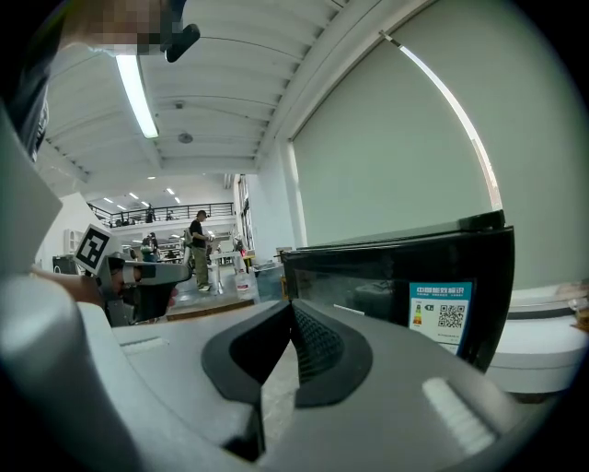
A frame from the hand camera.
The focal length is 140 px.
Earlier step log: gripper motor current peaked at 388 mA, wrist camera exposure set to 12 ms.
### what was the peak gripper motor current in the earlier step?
388 mA

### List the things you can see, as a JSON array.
["gripper fingers", "black appliance", "energy label with QR code", "black and white fiducial marker", "standing person", "ceiling lights", "balcony railing", "pale green wall panel"]

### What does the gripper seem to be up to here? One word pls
Approaching

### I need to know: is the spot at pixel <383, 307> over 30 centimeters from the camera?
No.

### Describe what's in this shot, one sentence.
A fisheye view past a gripper with black textured fingertips shows a glossy black appliance with an energy label, in a large white workshop with people in the background.

